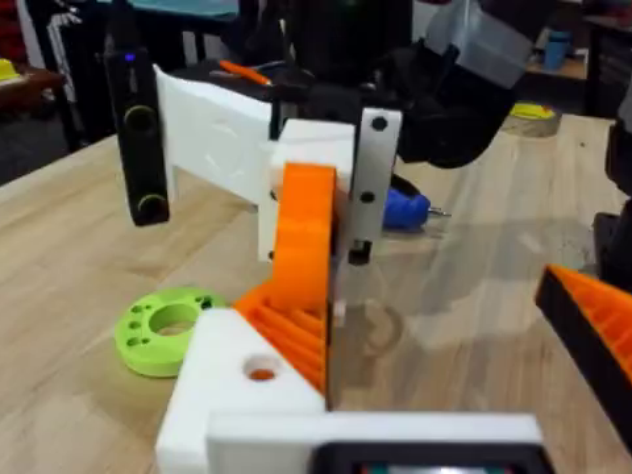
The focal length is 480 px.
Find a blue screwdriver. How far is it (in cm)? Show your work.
Pixel: (408, 210)
Edges: (393, 230), (421, 195)
Span in the image = √((421 − 393)² + (230 − 195)²) = 45 px
Actual span ≈ 4.8 cm
Distance from the camera = focal length × actual span ÷ span in the image = 480 × 4.8 ÷ 45 = 51.2 cm
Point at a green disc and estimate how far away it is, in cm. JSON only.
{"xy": [154, 329], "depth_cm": 38.7}
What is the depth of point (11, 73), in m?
1.424
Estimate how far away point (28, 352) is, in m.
0.376
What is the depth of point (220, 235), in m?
0.522
